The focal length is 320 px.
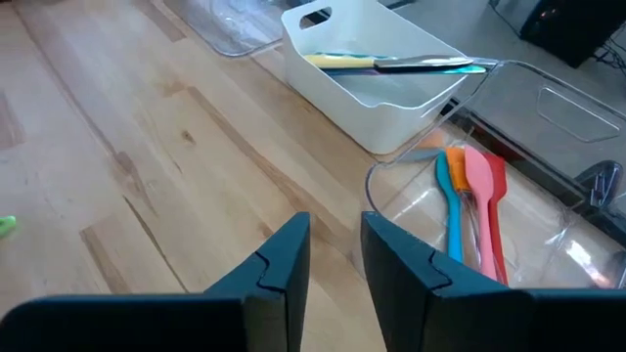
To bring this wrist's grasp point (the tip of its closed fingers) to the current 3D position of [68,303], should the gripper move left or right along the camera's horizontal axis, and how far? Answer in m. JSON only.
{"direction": "left", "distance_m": 0.037}

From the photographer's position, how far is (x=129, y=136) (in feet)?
1.111

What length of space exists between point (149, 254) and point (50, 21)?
397 mm

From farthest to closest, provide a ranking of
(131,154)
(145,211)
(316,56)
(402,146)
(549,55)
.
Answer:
(549,55)
(316,56)
(402,146)
(131,154)
(145,211)

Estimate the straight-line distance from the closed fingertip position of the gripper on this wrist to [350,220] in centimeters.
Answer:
20.5

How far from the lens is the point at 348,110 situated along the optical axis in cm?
34.7

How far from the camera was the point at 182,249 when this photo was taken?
275 mm

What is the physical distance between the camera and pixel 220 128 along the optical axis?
0.360 metres

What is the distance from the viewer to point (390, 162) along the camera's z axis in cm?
35.8

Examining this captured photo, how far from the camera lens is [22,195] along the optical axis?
28.6 cm

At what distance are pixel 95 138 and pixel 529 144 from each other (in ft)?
1.601

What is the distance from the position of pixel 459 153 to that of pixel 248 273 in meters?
0.347

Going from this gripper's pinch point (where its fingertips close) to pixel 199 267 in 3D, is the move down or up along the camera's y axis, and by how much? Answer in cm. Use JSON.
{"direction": "down", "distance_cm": 6.0}

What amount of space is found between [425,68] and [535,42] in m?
2.579

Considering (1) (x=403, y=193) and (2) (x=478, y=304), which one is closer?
(2) (x=478, y=304)

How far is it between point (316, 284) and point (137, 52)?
0.378m

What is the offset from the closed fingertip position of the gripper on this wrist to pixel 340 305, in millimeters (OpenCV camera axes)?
(14, 90, 154)

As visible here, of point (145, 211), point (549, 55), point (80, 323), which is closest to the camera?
point (80, 323)

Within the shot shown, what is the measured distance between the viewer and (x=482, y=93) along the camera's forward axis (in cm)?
37.5

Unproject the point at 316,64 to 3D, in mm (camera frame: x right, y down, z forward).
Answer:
(6, -138, 399)

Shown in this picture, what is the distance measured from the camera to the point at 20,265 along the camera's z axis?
0.252 metres

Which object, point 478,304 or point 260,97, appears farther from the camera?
point 260,97

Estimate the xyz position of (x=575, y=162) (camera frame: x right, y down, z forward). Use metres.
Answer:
(0.304, -0.013, 0.363)

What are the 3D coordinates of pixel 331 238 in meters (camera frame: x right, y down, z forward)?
(0.018, 0.059, 0.298)

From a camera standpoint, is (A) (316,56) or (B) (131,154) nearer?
(B) (131,154)

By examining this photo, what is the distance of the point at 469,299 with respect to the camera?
0.051 m

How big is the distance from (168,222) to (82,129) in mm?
154
